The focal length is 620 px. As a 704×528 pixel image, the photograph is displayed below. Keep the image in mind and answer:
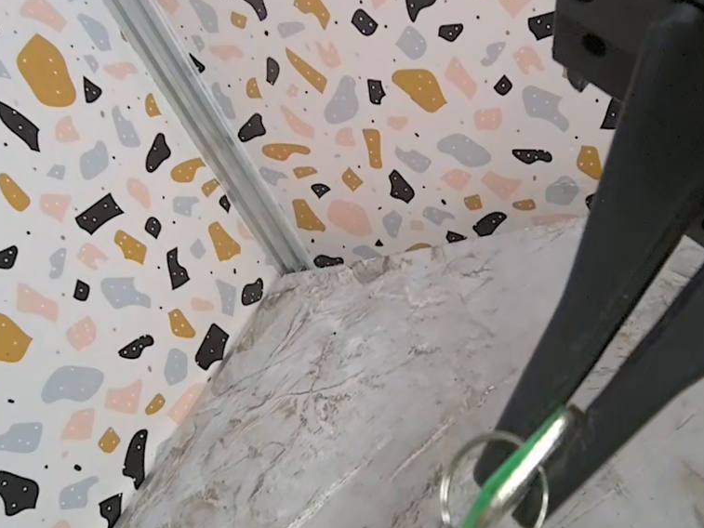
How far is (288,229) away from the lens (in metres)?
0.876

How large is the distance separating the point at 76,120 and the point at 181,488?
1.209ft

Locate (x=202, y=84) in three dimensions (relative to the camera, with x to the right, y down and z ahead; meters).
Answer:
(-0.177, -0.202, 0.794)

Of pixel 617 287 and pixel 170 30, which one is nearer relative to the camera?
pixel 617 287

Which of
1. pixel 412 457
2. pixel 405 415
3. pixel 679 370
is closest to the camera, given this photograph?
pixel 679 370

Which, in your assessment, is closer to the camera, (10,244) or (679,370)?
(679,370)

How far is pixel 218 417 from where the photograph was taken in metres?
0.664

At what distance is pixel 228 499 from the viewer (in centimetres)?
55.8

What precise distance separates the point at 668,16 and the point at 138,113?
72.9 centimetres

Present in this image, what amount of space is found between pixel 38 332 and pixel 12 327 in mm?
23

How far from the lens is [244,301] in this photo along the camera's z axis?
840 mm

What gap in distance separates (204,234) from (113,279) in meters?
0.136

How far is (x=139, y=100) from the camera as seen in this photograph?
758 millimetres

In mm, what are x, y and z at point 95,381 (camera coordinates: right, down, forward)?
(-254, 113, 660)

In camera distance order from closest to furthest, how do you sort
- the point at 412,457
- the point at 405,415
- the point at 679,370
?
1. the point at 679,370
2. the point at 412,457
3. the point at 405,415

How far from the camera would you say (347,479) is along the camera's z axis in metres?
0.505

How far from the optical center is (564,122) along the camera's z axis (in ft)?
2.112

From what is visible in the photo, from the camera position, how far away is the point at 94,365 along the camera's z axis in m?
0.660

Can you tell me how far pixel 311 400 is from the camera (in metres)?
0.609

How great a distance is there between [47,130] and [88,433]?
28.3cm

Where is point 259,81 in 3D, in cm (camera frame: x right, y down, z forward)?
(-10.4, -20.0, 76.4)

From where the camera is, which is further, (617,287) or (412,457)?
(412,457)

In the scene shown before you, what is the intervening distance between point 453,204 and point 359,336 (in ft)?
0.681
